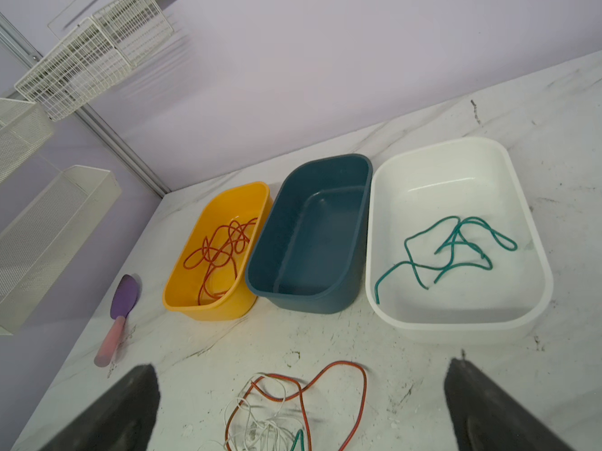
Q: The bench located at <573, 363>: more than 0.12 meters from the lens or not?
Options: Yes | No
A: Yes
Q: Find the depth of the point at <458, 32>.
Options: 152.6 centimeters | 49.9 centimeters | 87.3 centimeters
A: 49.9 centimeters
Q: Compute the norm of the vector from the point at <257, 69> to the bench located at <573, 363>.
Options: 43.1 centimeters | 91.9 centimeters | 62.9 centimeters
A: 62.9 centimeters
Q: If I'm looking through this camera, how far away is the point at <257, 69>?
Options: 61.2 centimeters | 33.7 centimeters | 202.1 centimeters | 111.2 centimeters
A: 61.2 centimeters
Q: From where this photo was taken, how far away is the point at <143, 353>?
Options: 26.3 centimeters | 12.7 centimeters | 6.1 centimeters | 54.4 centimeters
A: 54.4 centimeters
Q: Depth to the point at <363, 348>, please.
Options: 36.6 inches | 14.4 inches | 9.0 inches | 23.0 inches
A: 14.4 inches
